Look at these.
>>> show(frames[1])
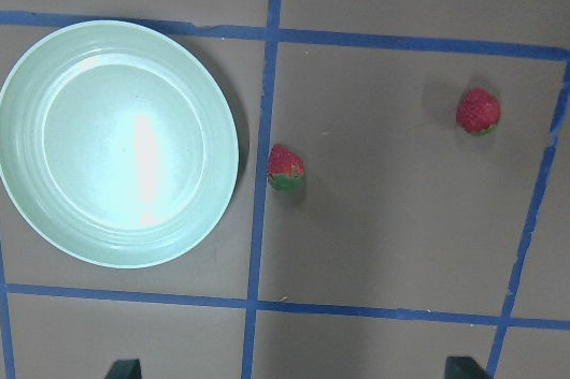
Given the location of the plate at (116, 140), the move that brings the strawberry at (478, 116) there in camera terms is 28 centimeters to the left, 1 centimeter down and 4 centimeters forward.
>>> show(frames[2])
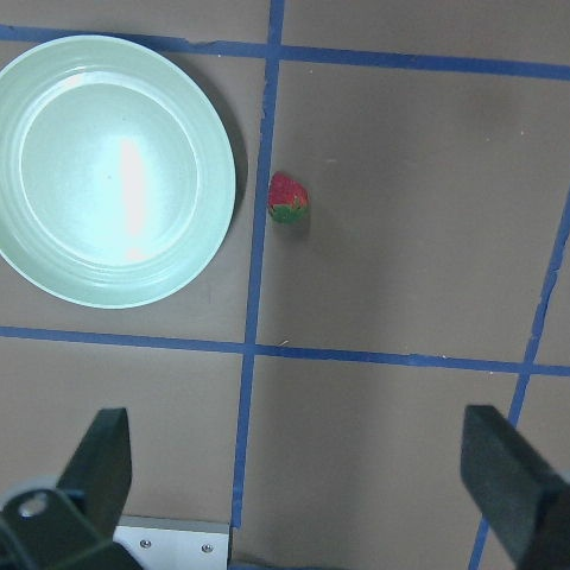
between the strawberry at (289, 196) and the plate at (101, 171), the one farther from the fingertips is the plate.
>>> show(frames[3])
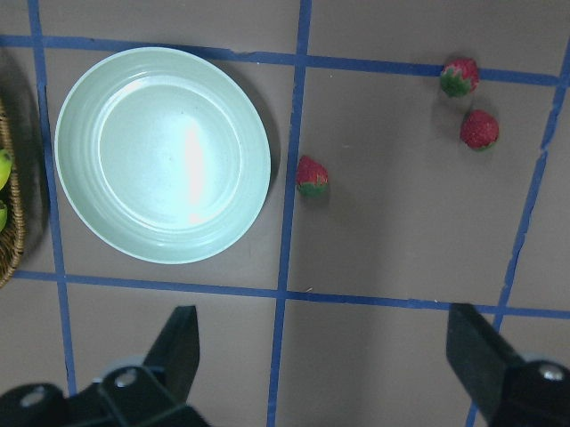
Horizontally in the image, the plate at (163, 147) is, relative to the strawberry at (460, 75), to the left.
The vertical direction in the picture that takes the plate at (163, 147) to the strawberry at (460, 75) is up.
